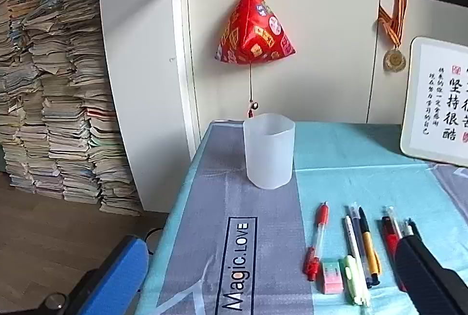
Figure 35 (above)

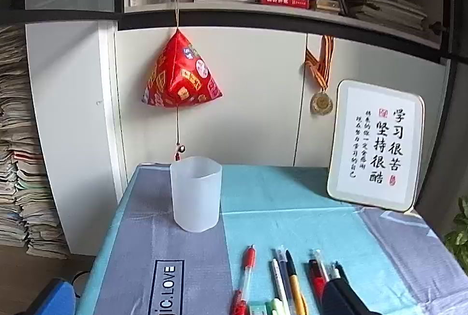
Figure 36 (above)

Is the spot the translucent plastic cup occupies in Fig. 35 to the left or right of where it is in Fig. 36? Right
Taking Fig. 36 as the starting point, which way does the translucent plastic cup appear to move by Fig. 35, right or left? Right
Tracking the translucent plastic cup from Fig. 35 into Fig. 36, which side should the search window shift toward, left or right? Left
